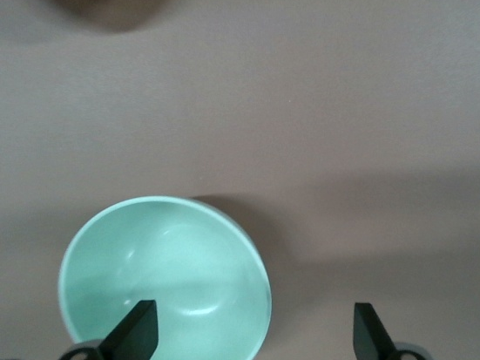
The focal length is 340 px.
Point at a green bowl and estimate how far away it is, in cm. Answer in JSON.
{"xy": [172, 251], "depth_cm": 25.8}
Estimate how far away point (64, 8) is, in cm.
23.1
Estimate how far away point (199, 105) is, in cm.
24.1
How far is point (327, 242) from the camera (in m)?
0.257
